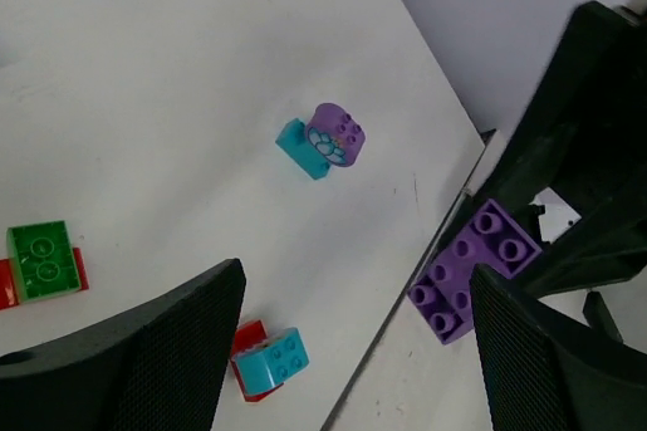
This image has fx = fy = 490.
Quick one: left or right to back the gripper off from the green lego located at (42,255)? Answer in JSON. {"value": "right"}
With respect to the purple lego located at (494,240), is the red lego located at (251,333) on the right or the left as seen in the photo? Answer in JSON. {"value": "left"}
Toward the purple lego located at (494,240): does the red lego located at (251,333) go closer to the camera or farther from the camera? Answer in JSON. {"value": "closer"}
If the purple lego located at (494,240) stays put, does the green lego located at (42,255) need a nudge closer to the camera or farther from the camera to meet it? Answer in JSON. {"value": "closer"}
